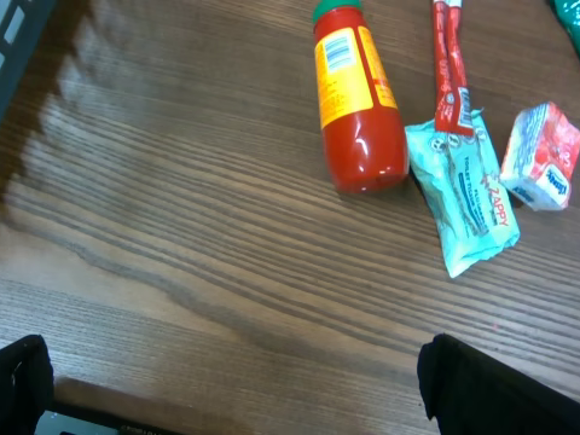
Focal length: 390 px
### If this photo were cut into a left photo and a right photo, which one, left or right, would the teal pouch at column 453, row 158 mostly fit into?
right

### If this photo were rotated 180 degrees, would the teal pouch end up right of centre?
no

